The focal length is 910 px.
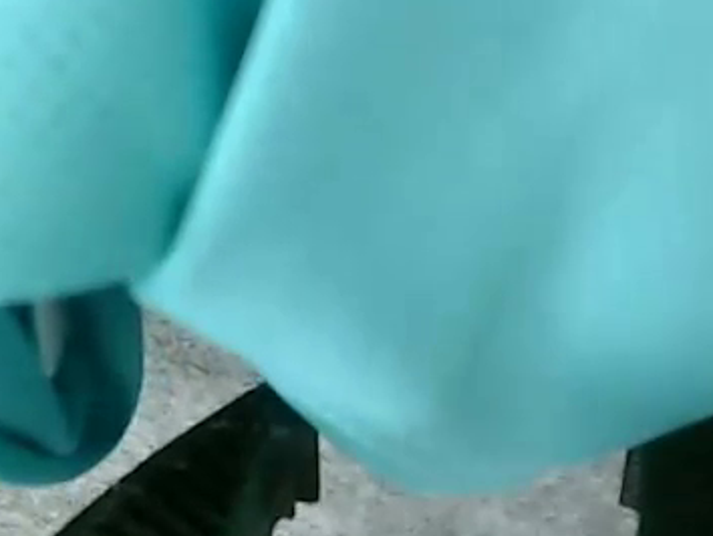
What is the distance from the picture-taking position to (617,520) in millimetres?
132

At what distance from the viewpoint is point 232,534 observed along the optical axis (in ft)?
0.32

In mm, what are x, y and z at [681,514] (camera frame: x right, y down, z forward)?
(34, 26, 97)

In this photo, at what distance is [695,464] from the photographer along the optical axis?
104mm

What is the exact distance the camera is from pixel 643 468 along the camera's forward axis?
0.341 ft

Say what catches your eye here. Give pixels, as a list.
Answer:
- teal shirt [534, 140]

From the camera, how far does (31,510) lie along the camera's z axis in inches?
7.15

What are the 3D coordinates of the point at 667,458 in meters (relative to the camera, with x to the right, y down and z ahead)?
(0.036, 0.022, 0.105)

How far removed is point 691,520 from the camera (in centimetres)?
9.6

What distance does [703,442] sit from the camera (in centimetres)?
10.7

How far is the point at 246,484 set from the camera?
0.10m
